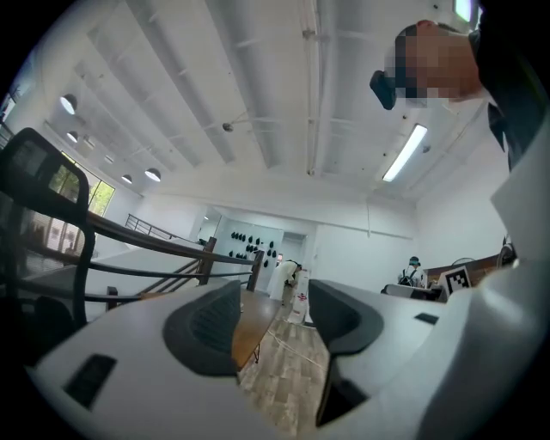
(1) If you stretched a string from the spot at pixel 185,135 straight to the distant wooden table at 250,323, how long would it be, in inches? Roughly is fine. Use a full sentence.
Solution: Going straight from the spot at pixel 185,135 to the distant wooden table at 250,323 covers 186 inches.
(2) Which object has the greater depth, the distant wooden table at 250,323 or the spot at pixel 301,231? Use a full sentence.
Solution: Measured from the camera, the farther of the distant wooden table at 250,323 and the spot at pixel 301,231 is the spot at pixel 301,231.
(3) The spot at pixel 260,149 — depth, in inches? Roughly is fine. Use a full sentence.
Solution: The range from the camera to the spot at pixel 260,149 is 117 inches.
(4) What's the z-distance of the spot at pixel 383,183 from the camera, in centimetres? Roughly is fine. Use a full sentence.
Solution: In this image, the depth of the spot at pixel 383,183 is roughly 266 centimetres.
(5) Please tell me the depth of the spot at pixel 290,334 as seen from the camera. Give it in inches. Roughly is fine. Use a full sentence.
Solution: The range from the camera to the spot at pixel 290,334 is 65 inches.
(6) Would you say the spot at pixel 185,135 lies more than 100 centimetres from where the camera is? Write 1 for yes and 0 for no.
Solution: 1
